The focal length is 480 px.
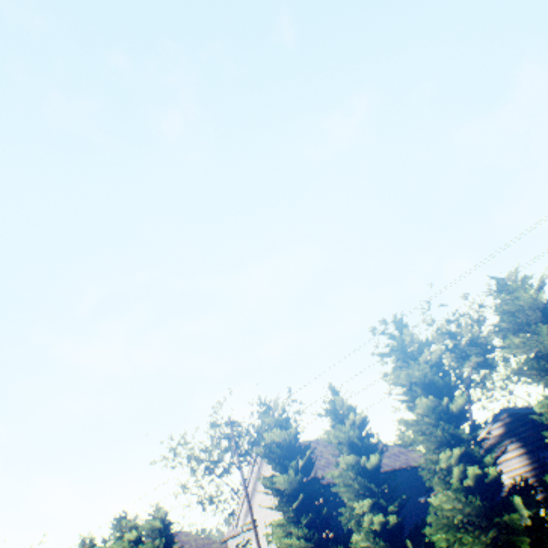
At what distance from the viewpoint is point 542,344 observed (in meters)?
17.8

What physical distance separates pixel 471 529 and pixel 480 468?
247 centimetres

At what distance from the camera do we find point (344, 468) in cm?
2375

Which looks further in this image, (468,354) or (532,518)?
(468,354)

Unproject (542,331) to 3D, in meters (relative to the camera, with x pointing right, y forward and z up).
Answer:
(10.00, 18.00, -2.17)

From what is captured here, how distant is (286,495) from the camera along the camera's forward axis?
27922 millimetres

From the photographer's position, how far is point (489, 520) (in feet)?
63.2

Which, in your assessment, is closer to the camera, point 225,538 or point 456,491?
point 456,491

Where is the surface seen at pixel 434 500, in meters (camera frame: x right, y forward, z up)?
(6.60, 20.12, -9.35)

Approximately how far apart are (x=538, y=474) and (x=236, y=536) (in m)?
34.2

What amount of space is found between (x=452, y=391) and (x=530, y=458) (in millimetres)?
4809

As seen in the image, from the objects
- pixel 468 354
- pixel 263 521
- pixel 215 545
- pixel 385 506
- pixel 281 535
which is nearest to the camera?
pixel 385 506

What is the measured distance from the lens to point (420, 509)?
37676 millimetres

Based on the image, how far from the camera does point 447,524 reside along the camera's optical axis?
19.8 m

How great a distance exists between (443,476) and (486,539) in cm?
257

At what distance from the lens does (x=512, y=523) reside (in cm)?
1813

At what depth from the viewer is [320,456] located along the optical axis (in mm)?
38278

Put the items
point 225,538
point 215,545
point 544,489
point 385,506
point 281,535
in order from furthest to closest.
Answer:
point 215,545 → point 225,538 → point 281,535 → point 385,506 → point 544,489

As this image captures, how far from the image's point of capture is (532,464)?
71.7 feet

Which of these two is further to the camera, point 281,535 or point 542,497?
point 281,535

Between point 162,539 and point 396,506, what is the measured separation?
23.3m

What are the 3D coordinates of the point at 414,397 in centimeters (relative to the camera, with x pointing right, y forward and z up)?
(640, 2212, -567)

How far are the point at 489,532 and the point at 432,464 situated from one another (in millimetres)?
3002
